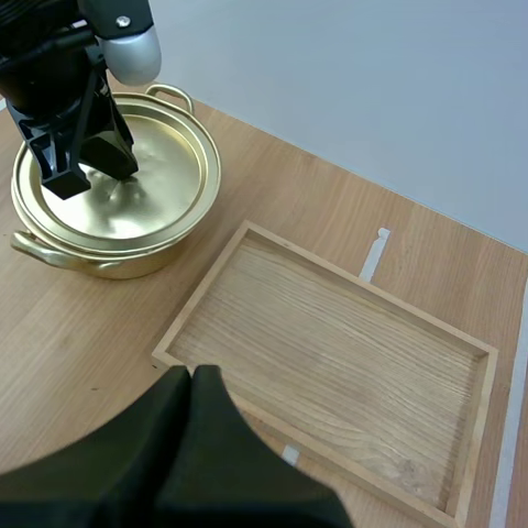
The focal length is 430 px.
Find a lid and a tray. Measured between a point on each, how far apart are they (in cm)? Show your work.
Lid: at (145, 213), depth ≈ 34.3 cm
Tray: at (358, 378), depth ≈ 36.4 cm
Offset in the image plane ≈ 22.3 cm
Depth offset = 36.4 - 34.3 = 2.1 cm
Distance = sqrt(offset in the image plane^2 + depth offset^2) = sqrt(22.3^2 + 2.1^2) = 22.4 cm
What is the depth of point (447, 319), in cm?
41.4
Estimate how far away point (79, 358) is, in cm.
35.1
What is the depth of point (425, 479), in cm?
33.1
